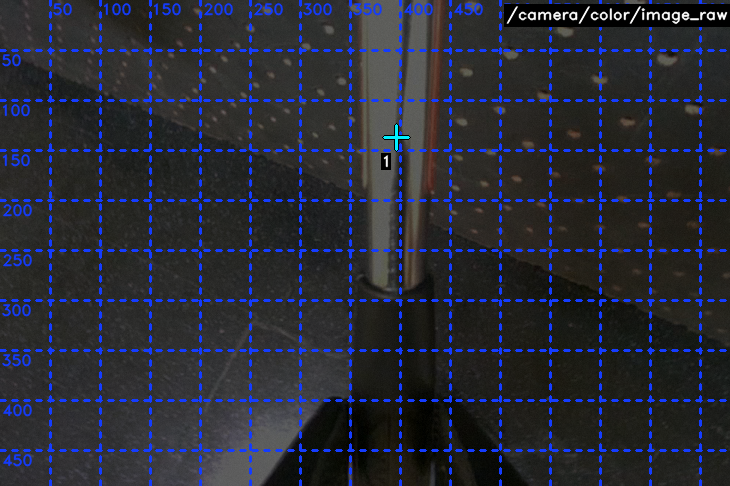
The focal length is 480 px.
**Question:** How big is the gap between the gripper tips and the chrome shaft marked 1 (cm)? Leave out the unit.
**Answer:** 5.8

